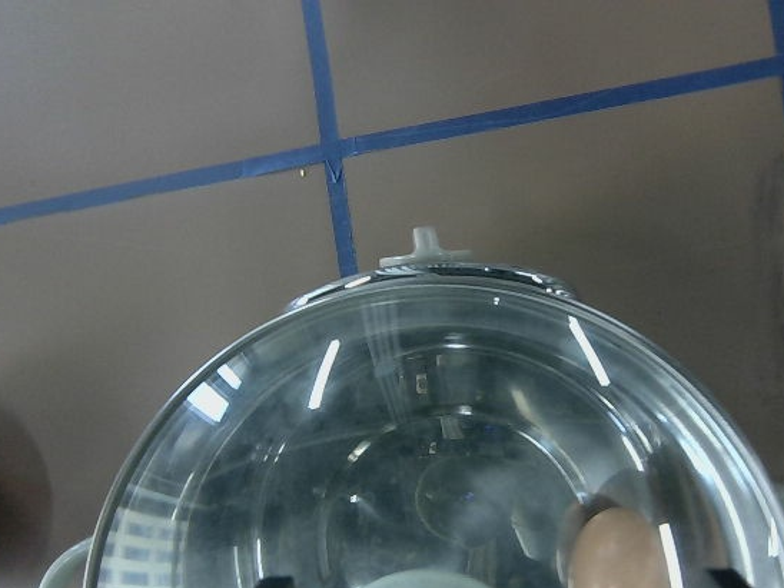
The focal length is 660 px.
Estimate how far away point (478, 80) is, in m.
0.35
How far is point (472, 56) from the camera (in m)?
0.35
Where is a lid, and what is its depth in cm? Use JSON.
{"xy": [457, 422], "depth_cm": 31.3}
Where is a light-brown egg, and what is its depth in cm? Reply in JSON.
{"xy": [618, 585], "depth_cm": 27.5}
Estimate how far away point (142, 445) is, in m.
0.22
